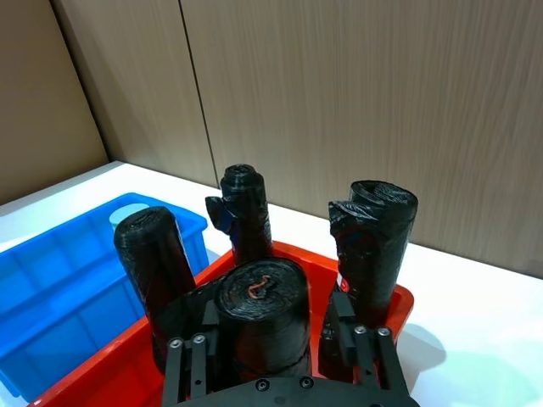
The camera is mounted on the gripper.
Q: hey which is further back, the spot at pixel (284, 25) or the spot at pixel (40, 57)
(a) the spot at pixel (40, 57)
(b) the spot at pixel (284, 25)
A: a
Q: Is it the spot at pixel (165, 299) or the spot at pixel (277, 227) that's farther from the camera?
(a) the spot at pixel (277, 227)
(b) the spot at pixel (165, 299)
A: a
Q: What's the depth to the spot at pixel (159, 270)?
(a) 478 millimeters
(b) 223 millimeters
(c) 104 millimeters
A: b
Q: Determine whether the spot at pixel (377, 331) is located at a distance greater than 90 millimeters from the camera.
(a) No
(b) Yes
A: b
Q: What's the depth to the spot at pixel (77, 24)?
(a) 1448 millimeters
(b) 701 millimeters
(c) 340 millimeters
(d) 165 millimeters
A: b
